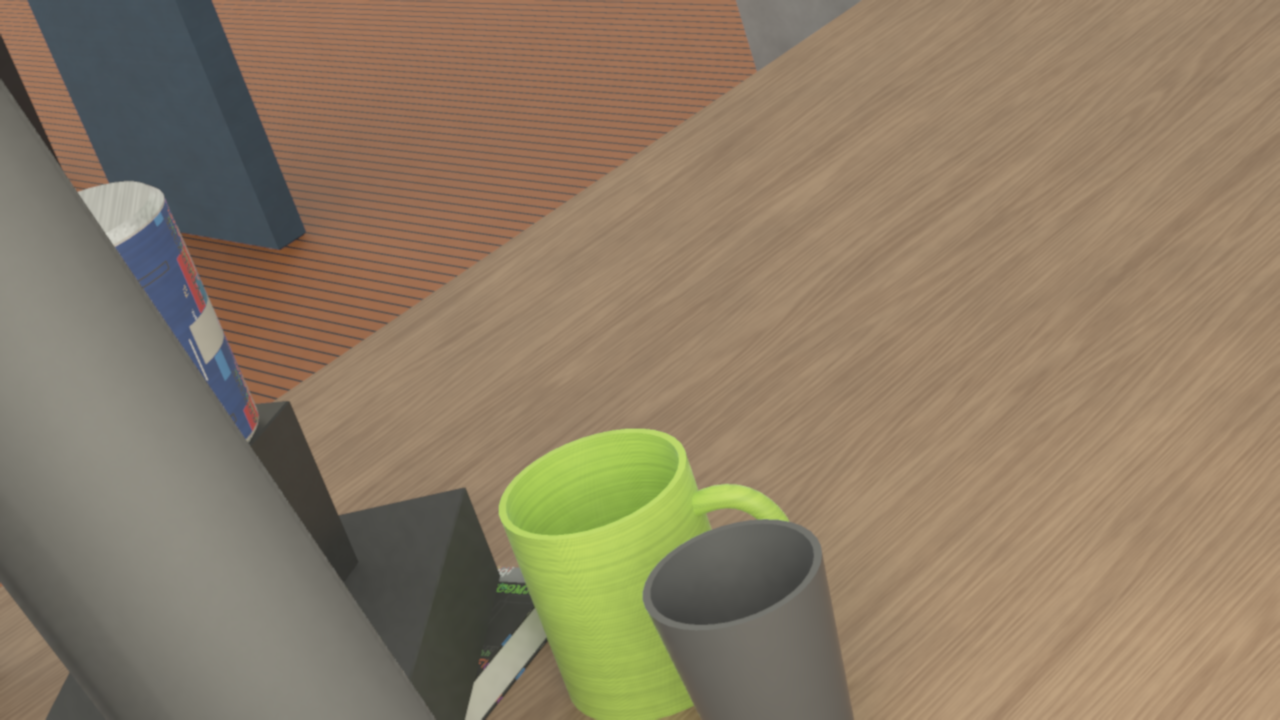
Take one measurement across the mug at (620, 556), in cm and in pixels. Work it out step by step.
Actual size ≈ 10.9 cm
Edges: (560, 672), (679, 443)
Size in the image = sqrt((679 - 560)^2 + (672 - 443)^2) = 258 px
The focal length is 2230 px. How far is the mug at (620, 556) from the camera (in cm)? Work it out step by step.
Distance = focal length * actual size / size in the image = 2230 * 10.9 / 258 = 94.2 cm
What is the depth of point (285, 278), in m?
3.160
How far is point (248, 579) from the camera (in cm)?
54.8
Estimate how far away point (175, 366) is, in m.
0.541
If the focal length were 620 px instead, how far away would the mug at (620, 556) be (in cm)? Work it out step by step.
Distance = focal length * actual size / size in the image = 620 * 10.9 / 258 = 26.2 cm
